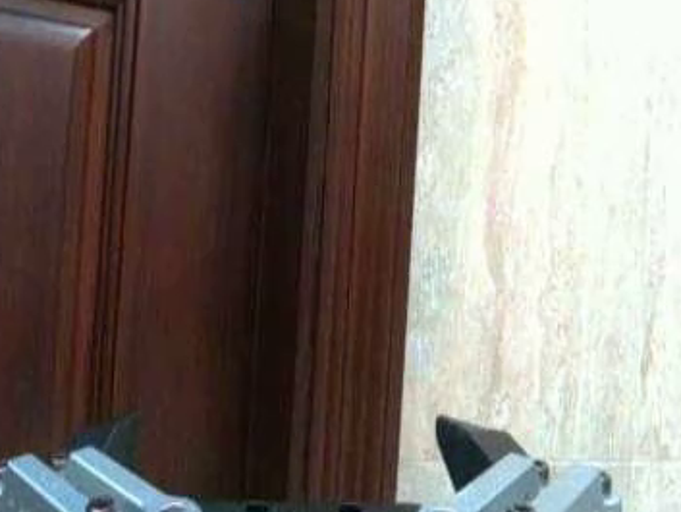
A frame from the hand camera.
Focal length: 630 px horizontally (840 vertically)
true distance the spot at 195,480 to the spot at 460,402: 22 centimeters.
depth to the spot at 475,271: 52 centimeters.
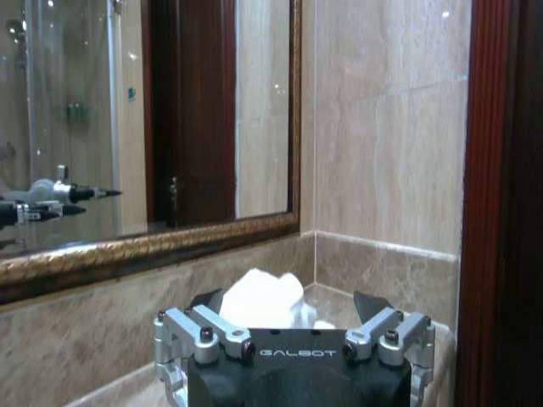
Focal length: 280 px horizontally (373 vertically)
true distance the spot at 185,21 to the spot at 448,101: 131 centimeters.
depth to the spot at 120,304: 45 centimeters.
